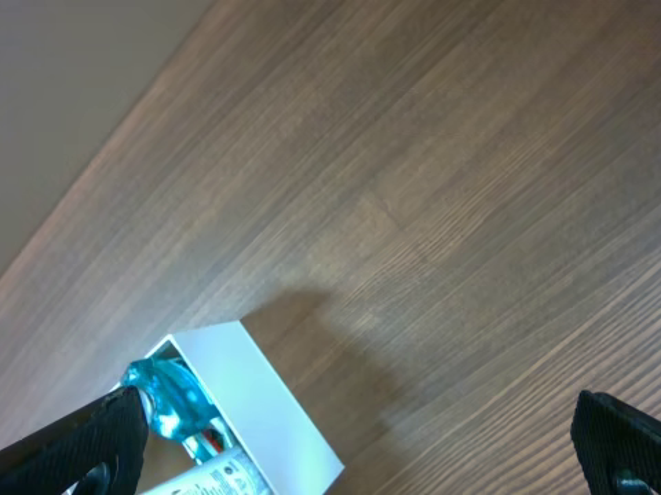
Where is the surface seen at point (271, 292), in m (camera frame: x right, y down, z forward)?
(-0.060, 0.047, 0.473)

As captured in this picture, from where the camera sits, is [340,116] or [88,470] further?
[340,116]

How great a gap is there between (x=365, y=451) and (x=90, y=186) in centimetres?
45.3

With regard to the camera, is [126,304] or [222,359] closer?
[222,359]

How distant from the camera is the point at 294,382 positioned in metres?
0.458

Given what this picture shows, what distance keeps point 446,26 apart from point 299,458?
421mm

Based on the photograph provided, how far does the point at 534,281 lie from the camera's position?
37.5 centimetres

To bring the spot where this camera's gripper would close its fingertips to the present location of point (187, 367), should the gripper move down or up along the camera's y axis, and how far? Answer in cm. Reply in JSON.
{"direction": "down", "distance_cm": 6.8}

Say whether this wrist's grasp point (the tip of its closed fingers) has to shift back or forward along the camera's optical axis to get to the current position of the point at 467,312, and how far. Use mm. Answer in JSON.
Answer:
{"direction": "forward", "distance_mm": 302}

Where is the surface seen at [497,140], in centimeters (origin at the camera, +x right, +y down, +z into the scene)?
(15.2, -9.7, 39.3)

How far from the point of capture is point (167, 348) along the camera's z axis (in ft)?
1.319

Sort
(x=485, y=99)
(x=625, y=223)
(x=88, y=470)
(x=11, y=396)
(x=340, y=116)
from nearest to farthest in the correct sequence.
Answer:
1. (x=88, y=470)
2. (x=625, y=223)
3. (x=485, y=99)
4. (x=340, y=116)
5. (x=11, y=396)

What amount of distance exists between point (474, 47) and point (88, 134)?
446 mm

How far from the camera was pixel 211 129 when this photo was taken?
512 mm

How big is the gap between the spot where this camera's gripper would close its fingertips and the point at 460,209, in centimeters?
33.5

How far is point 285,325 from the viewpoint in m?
0.465

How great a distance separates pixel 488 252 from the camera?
0.391 meters

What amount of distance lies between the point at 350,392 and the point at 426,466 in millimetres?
97

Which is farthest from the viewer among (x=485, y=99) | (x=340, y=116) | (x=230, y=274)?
(x=230, y=274)

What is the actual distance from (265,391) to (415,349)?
0.147 meters

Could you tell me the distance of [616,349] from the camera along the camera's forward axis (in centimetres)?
34.9

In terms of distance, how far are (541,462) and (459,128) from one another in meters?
0.305

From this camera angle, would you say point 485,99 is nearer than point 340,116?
Yes

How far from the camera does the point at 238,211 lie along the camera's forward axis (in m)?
0.494

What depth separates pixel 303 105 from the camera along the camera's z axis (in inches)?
18.49

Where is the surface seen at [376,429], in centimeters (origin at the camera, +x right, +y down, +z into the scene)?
(4.5, 17.4, 42.3)

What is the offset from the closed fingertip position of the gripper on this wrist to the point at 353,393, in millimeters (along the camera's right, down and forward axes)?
(14, 108, 339)
